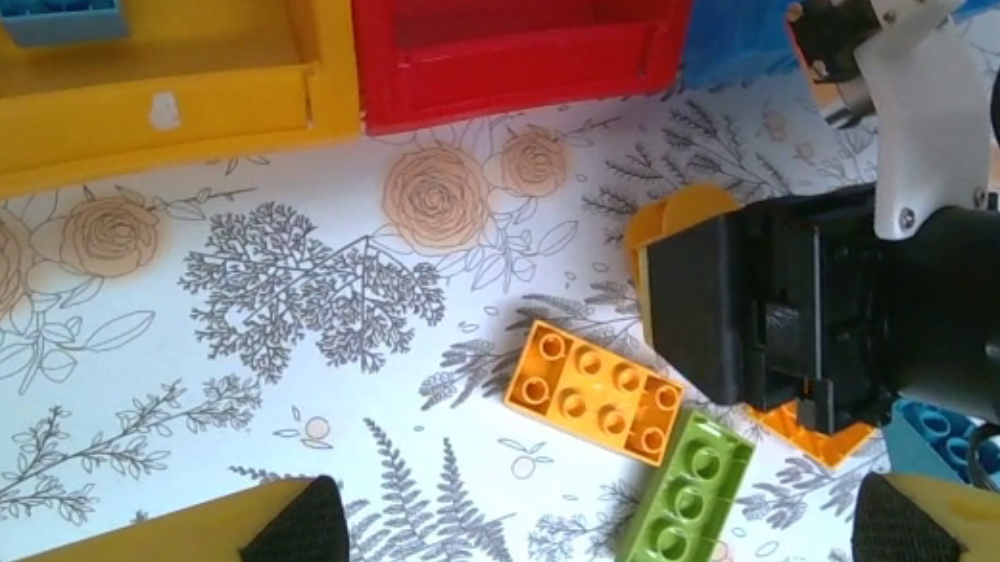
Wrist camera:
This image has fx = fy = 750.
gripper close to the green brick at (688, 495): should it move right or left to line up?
Right
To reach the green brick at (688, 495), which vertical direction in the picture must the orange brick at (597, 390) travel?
Down
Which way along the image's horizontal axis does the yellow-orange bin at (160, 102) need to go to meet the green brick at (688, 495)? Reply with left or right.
Right
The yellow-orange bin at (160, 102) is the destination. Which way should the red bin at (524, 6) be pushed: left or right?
Left
